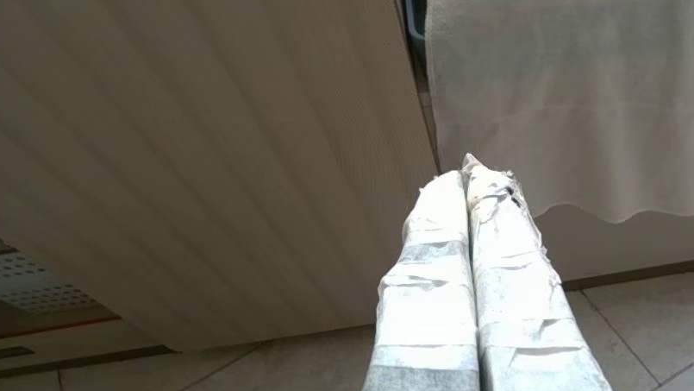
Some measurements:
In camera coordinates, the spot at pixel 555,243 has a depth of 0.585 meters.
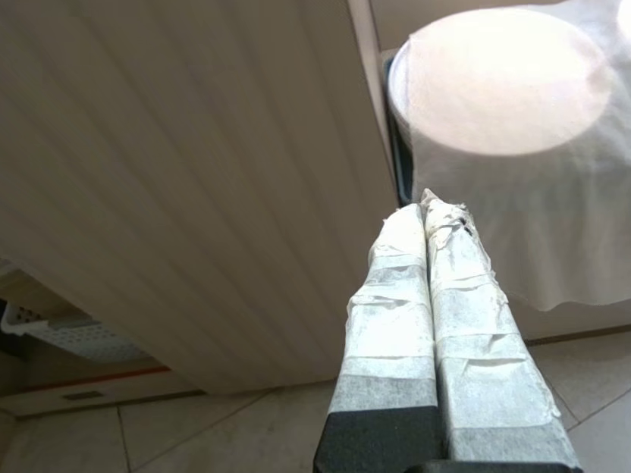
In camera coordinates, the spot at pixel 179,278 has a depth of 0.570 meters.
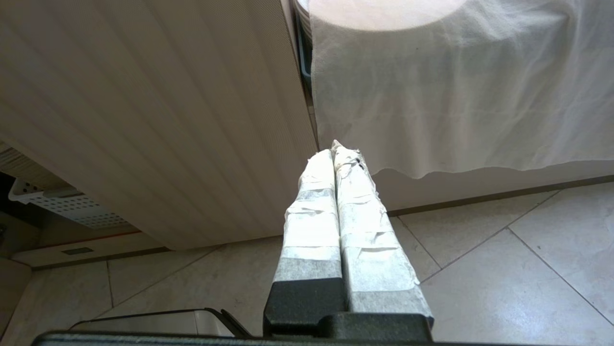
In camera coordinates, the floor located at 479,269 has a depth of 0.628 meters.
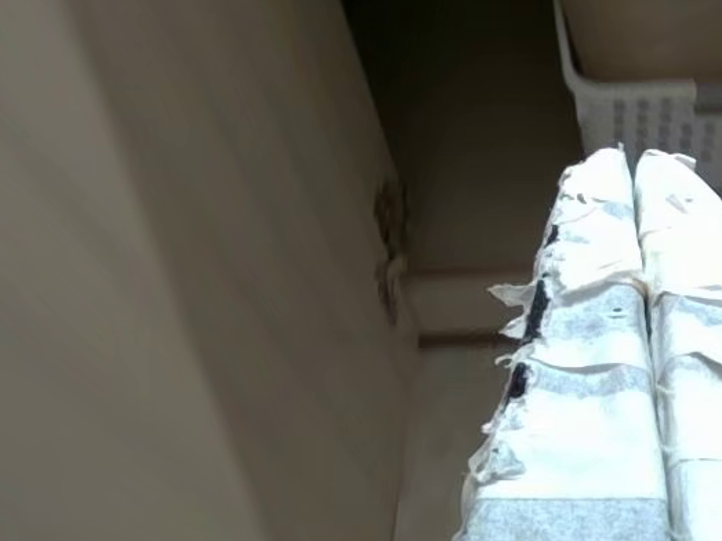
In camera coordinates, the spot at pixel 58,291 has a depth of 0.313 meters.
